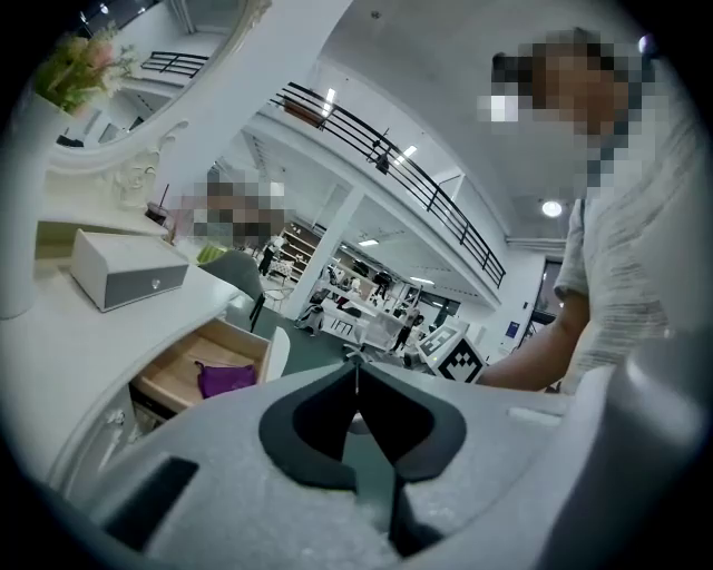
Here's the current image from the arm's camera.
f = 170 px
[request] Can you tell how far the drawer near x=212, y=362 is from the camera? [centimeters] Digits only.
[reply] 34
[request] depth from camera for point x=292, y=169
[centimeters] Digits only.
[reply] 297
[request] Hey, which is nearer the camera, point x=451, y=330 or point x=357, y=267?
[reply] point x=451, y=330
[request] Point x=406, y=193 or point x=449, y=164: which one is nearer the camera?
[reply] point x=406, y=193
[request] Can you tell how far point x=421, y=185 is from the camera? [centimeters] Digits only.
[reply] 326
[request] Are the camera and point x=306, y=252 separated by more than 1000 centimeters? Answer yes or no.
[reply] no
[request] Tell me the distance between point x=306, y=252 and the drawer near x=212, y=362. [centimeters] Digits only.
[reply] 525
